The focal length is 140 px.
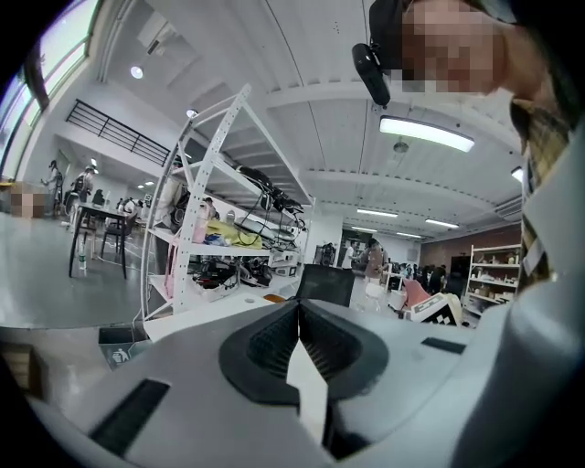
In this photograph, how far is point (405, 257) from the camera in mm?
3999

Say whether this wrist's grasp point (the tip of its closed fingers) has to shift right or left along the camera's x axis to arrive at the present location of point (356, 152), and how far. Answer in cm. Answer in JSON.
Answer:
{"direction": "right", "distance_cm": 109.7}

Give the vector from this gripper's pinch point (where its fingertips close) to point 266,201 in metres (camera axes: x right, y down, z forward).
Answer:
(-0.210, -0.274, 0.869)

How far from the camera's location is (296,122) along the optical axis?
1758 millimetres

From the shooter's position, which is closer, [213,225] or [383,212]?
[213,225]

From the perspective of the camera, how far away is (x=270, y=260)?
98.17 inches

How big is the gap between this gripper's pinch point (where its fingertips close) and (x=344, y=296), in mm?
1185

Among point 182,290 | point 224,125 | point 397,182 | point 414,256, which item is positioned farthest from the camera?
point 414,256

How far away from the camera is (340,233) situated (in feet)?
14.510

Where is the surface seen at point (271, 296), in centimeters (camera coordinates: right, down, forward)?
(-34.4, 96.3, 191.7)

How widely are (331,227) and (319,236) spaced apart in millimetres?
510

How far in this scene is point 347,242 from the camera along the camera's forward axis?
4.401 metres

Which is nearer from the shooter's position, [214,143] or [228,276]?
[214,143]

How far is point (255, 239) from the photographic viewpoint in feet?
3.127

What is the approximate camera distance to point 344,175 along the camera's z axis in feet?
9.263

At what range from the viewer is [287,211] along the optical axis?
142.6cm

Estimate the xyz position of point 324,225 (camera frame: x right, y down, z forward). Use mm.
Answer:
(1048, -223, 4630)

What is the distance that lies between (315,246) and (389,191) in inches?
110.93

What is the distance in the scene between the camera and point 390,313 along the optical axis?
8.200 feet

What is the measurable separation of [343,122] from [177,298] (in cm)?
247.1

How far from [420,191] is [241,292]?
142.32 inches

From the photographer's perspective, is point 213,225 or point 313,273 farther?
point 313,273

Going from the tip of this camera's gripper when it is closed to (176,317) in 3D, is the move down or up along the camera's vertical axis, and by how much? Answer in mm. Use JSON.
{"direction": "down", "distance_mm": 274}

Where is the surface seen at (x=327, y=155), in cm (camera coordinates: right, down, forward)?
(64.7, -147.3, 243.2)

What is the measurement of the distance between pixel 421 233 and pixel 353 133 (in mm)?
4410

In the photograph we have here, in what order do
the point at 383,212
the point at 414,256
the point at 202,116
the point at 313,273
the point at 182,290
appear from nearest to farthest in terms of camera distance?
1. the point at 182,290
2. the point at 202,116
3. the point at 313,273
4. the point at 383,212
5. the point at 414,256

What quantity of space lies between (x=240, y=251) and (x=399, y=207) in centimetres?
456.4
